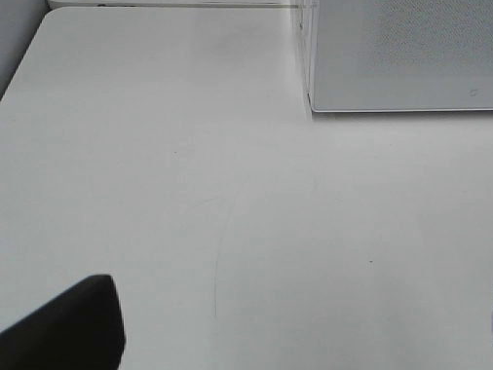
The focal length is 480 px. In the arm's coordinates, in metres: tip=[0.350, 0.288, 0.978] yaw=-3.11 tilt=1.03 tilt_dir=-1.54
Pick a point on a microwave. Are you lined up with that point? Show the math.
Microwave: at (386, 49)
Going straight down, the gripper lands: below the image
Offset right in the image ≈ 0.078 m
Offset up in the image ≈ 0.350 m
Image right, in the arm's axes = (cos(yaw), sin(yaw)) = (cos(-3.11), sin(-3.11)) = (-1.000, -0.032)
Image up, in the arm's axes = (-sin(yaw), cos(yaw)) = (0.032, -1.000)
Move = offset right × image right + offset up × image up = 0.078 × (-1.000, -0.032) + 0.350 × (0.032, -1.000) = (-0.067, -0.352) m
New position = tip + move = (0.350, 0.288) + (-0.067, -0.352) = (0.283, -0.064) m
Length of the move = √((-0.067)² + (-0.352)²) = 0.358 m
Lined up (within 0.02 m)? 0.358 ≥ 0.02, so no
